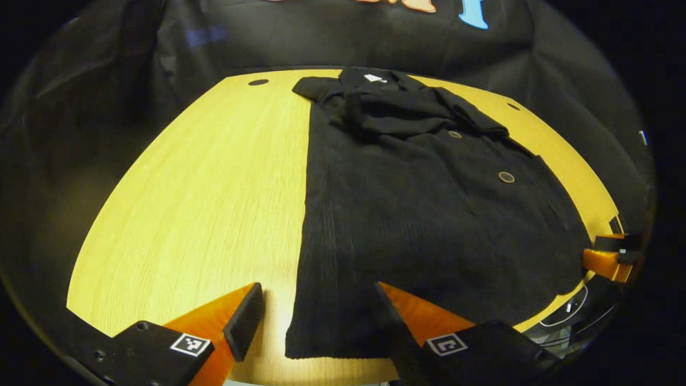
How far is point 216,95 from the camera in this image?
40.7 centimetres

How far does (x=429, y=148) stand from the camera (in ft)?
0.83

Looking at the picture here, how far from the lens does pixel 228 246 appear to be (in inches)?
6.01

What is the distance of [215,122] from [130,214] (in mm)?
213

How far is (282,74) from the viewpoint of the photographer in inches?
20.35

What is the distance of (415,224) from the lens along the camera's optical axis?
175mm

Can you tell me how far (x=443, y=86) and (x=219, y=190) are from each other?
64.8 cm

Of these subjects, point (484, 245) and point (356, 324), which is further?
point (484, 245)

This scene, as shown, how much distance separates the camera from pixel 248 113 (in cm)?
32.4

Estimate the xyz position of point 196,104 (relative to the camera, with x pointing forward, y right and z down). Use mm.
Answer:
(373, -312, -224)

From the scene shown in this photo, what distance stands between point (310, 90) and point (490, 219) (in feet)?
1.18

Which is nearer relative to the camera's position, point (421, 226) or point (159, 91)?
point (421, 226)

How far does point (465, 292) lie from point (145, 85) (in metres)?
0.91

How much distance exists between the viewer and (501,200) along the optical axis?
199 mm

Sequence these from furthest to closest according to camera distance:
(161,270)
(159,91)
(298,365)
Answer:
(159,91) > (161,270) > (298,365)

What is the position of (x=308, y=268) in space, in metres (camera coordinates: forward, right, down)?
(0.144, -0.023, 0.060)

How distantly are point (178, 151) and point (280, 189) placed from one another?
18.1 cm

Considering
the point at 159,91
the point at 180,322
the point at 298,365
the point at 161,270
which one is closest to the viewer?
the point at 180,322

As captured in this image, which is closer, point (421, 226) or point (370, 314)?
point (370, 314)

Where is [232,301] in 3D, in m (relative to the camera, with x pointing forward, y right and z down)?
(0.099, -0.060, 0.069)

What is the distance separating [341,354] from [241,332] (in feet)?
0.20

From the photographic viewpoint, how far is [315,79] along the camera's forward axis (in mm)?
383

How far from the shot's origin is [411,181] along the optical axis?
0.713 ft
